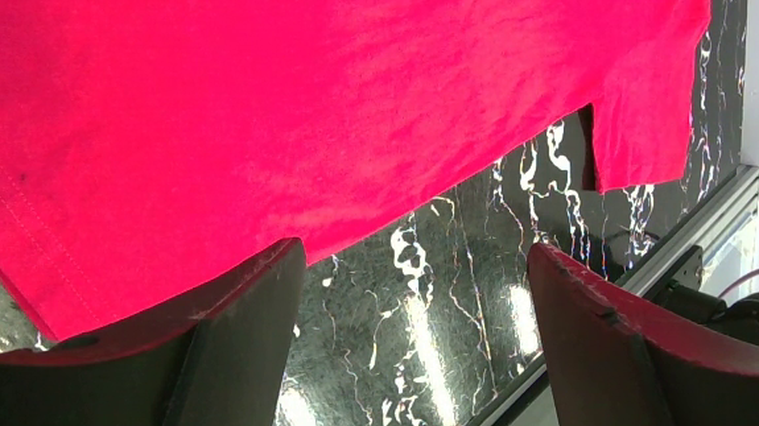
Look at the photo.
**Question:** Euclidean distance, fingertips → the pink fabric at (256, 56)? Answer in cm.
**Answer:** 15.8

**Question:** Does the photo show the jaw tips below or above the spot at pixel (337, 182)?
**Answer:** below

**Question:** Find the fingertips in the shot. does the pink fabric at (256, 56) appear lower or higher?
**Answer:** higher

